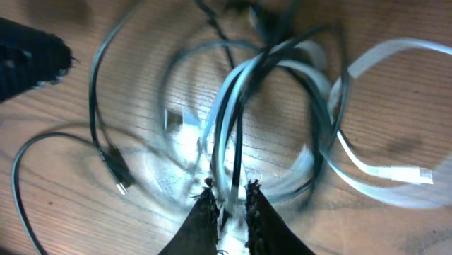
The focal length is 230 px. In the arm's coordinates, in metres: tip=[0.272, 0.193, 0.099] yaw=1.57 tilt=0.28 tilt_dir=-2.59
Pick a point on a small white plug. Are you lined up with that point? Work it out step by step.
Small white plug: at (408, 174)
Going straight down, the gripper lands at: (243, 143)
Error right in the picture ≈ 0.136 m
Error up in the picture ≈ -0.021 m
Picture right, in the arm's axes = (cos(yaw), sin(yaw)) = (cos(1.57), sin(1.57)) = (0.001, 1.000)
Picture up, in the arm's axes = (-sin(yaw), cos(yaw)) = (-1.000, 0.001)
Move = error right × picture right + error up × picture up = 0.136 × (0.001, 1.000) + (-0.021) × (-1.000, 0.001) = (0.021, 0.136) m
Target = tip + move = (0.272, 0.193) + (0.021, 0.136) = (0.293, 0.329) m
Length of the move = √(0.021² + 0.136²) = 0.138 m
Lined up (within 0.02 m)? 0.138 ≥ 0.02, so no
